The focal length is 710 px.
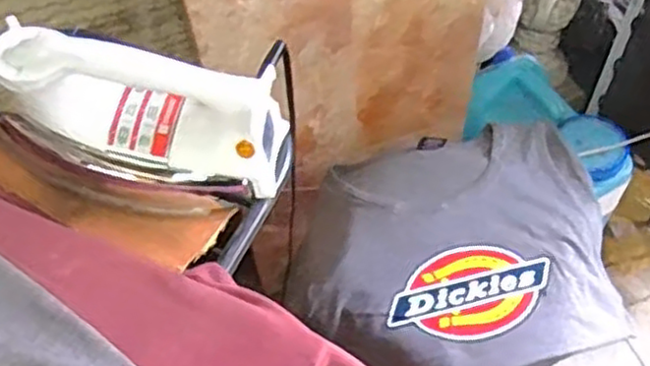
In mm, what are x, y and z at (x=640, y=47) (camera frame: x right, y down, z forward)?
(642, -276, 1396)

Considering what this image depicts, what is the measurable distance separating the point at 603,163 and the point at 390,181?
1.179 feet

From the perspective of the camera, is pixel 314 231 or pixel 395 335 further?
pixel 314 231

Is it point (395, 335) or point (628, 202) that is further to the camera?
point (628, 202)

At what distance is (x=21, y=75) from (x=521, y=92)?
911 millimetres

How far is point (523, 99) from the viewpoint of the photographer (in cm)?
123.7

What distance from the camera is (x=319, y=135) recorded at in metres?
1.085

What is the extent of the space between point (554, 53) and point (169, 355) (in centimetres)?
121.6

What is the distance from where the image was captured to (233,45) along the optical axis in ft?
2.904

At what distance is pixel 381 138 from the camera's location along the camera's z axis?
1.167 m

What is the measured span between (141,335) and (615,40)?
3.743ft

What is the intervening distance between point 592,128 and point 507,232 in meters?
0.291

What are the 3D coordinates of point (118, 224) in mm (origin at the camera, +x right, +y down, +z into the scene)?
(-165, 34, 589)

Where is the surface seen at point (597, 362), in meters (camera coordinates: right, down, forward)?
(0.533, 0.352, 1.347)

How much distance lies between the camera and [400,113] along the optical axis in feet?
3.708

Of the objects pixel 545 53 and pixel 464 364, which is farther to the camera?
pixel 545 53

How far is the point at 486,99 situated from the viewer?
1.265m

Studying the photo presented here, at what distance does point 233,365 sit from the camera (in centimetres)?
50.9

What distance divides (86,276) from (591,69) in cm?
122.3

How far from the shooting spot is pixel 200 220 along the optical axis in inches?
23.46

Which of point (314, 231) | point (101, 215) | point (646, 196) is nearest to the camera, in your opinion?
point (101, 215)

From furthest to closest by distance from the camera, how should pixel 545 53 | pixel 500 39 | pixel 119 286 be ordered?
pixel 545 53 → pixel 500 39 → pixel 119 286

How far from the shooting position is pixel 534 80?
1222 mm
